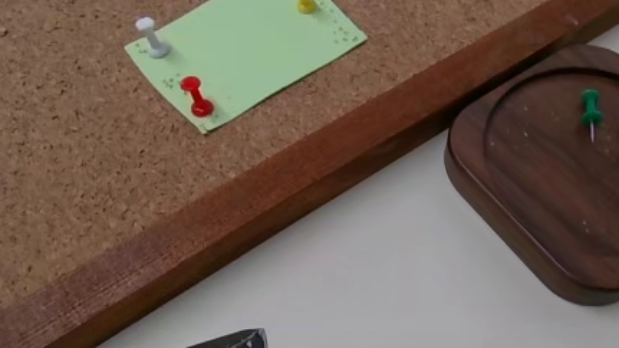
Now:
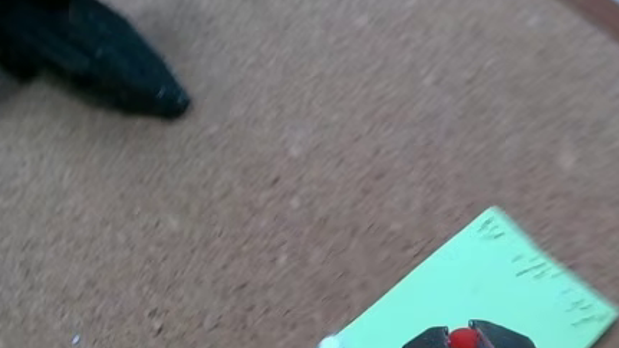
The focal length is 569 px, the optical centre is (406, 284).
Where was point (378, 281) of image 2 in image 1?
out of view
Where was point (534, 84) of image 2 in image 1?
out of view
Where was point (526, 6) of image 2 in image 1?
out of view
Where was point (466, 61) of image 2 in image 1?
out of view
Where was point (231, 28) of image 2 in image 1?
out of view
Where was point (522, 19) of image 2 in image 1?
out of view
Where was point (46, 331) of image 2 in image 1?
out of view
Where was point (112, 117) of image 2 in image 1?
out of view
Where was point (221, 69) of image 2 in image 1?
out of view
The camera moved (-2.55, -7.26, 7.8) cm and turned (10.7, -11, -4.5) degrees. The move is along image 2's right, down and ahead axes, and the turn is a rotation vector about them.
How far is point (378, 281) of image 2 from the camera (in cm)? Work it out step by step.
In image 1: out of view, so can't triangulate
Estimated depth ≈ 16.9 cm
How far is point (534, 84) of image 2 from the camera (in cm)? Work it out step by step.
In image 1: out of view, so can't triangulate
Estimated depth ≈ 21.6 cm
